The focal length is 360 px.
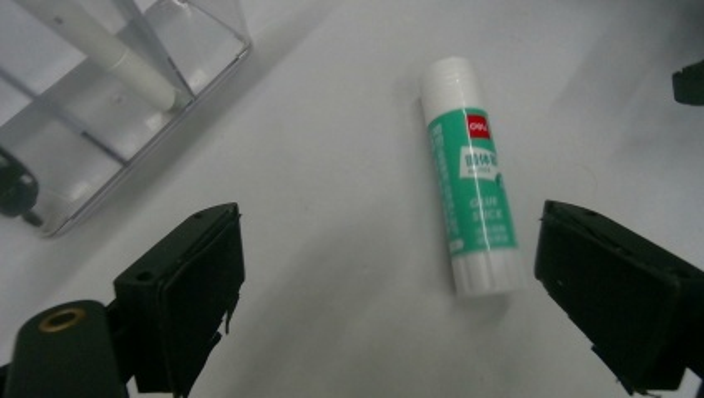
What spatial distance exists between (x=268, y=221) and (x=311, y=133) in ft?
0.15

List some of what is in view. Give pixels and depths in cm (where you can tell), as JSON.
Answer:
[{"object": "white pen", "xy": [117, 55], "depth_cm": 12.2}, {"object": "green-and-white glue stick", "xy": [469, 174], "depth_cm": 13.5}, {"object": "clear divided holder", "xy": [102, 108]}]

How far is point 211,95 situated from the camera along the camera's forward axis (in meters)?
0.17

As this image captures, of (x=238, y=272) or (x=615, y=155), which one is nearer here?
(x=238, y=272)

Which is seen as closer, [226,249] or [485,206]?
[226,249]

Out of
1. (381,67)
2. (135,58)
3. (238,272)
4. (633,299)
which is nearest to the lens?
(633,299)

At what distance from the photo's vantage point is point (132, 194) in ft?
0.50

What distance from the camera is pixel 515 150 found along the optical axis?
0.17 m

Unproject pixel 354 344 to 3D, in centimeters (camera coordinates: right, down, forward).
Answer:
(0.1, 5.5, 13.7)

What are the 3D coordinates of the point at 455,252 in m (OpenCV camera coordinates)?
(0.039, 0.020, 0.135)

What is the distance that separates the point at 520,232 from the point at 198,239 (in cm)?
13.1

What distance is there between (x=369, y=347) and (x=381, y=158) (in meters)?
0.08

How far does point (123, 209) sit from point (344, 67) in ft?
0.39

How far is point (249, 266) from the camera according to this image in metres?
0.14

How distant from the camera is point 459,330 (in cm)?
14.0

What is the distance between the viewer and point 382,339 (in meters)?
0.14

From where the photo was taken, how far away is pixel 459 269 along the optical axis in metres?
0.13

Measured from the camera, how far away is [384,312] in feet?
0.46
